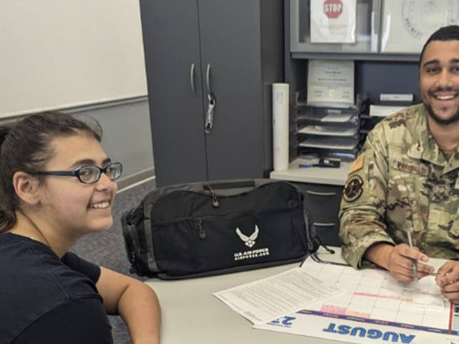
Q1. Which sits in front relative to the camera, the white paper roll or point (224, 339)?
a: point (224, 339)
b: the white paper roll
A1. a

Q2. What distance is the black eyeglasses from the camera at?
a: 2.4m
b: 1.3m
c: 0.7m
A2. b

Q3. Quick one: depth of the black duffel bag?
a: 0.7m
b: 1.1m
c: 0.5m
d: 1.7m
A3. d

